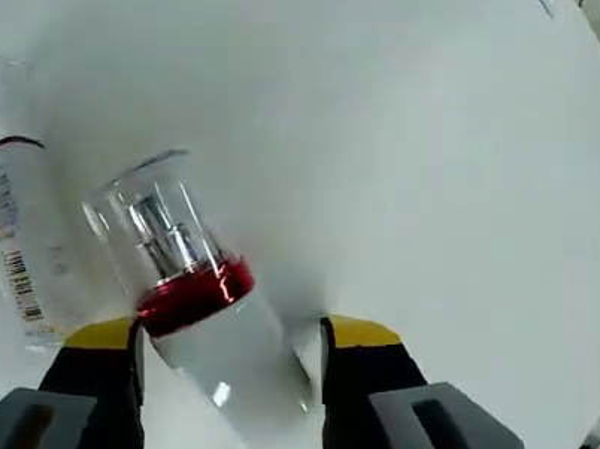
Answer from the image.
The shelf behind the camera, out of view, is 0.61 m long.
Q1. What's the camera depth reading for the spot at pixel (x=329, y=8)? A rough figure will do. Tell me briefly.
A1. Approximately 5 inches.

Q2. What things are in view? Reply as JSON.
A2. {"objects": ["clear-capped bottle with a red band", "white container with a barcode", "white surface", "gripper fingers"]}

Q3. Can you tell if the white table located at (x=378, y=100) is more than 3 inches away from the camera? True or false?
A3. true

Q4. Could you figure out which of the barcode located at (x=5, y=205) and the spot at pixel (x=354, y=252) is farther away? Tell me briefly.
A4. Farther: the spot at pixel (x=354, y=252)

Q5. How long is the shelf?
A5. The shelf is 0.61 m long.

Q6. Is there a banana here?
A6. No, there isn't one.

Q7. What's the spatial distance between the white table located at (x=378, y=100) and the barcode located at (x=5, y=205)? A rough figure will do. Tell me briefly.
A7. ~6 inches

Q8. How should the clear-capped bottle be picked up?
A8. Grip it gently around its body rather than by the clear cap, which might come off.

